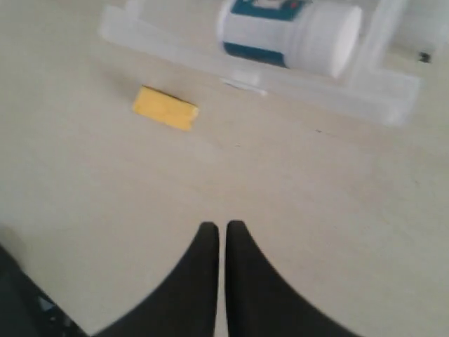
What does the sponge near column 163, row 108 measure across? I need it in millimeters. Around 33 mm.
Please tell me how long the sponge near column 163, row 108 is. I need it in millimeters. Around 70 mm.
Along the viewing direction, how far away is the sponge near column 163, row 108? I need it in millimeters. Around 409 mm.
